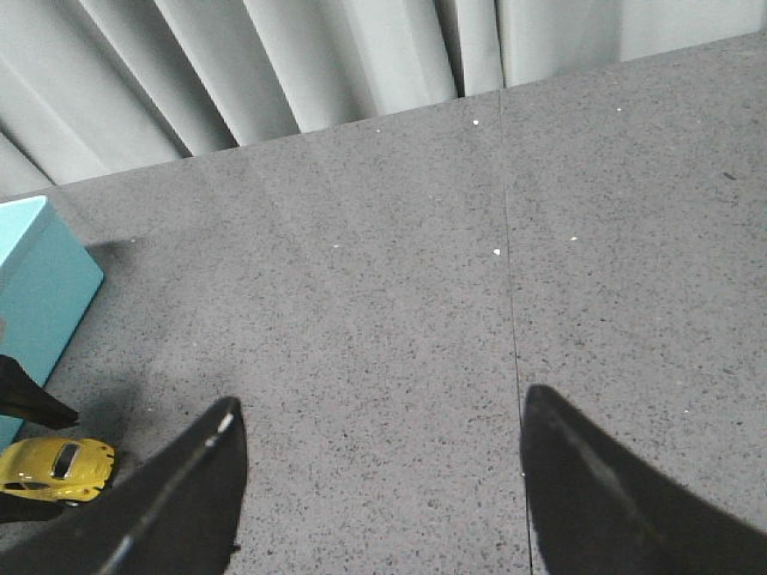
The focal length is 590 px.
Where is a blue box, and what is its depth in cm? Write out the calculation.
Position in the image: (52, 278)
Edge pixels: (51, 206), (51, 371)
Size in the image = 371 − 206 = 165 px
Actual size ≈ 15.1 cm
Depth = focal length × actual size / size in the image = 590 × 15.1 / 165 = 54.0 cm
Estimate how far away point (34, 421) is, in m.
0.44
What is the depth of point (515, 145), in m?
0.56
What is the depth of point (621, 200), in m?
0.47
